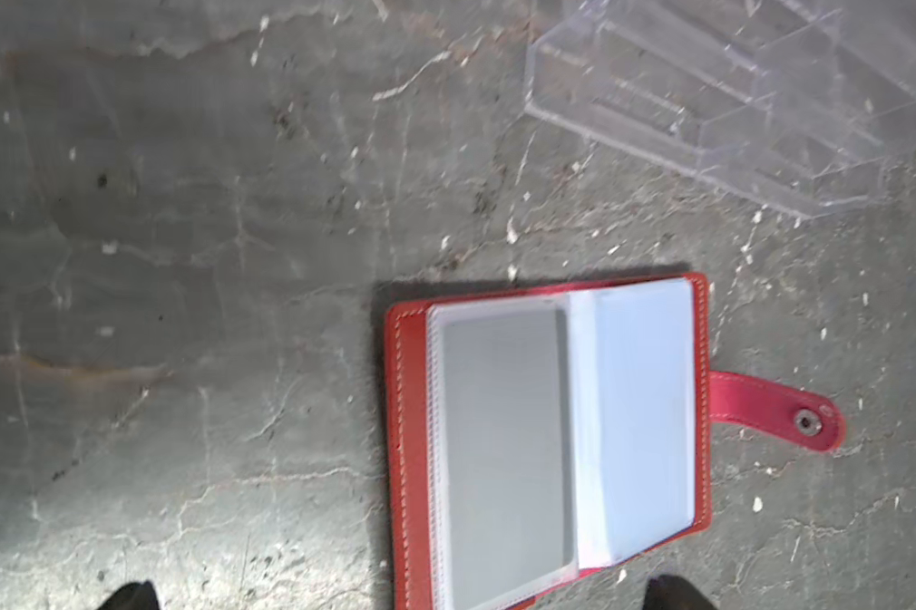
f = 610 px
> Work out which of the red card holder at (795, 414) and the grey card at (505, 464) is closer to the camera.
The grey card, it seems.
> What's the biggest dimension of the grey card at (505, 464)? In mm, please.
About 95mm, I think.
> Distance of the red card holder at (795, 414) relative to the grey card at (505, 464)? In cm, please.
Just about 13.2cm.
